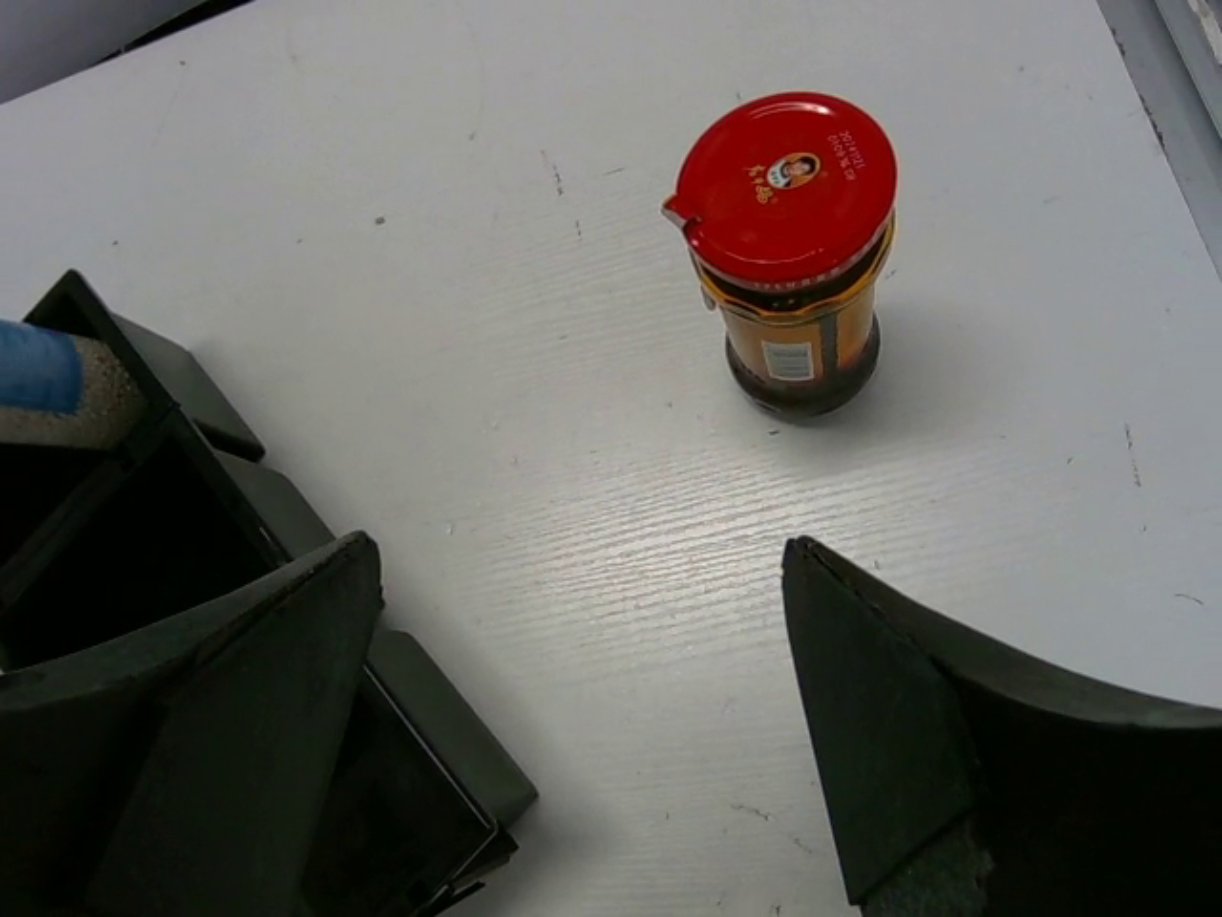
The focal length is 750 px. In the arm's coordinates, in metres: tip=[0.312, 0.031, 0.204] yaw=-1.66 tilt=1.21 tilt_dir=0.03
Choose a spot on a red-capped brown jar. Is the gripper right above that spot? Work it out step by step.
Red-capped brown jar: at (787, 230)
Where the gripper would land: (725, 638)
Gap right in the picture ≈ 0.043 m
Gap up in the picture ≈ 0.105 m
Picture right, in the arm's axes = (cos(yaw), sin(yaw)) = (cos(-1.66), sin(-1.66)) = (-0.089, -0.996)
Picture up, in the arm's axes = (-sin(yaw), cos(yaw)) = (0.996, -0.089)
Move = gap right × picture right + gap up × picture up = 0.043 × (-0.089, -0.996) + 0.105 × (0.996, -0.089) = (0.101, -0.052) m
Goal = tip + move = (0.312, 0.031) + (0.101, -0.052) = (0.413, -0.021) m
Distance to move = √(0.101² + (-0.052)²) = 0.114 m
Lined up (within 0.02 m)? 0.114 ≥ 0.02, so no
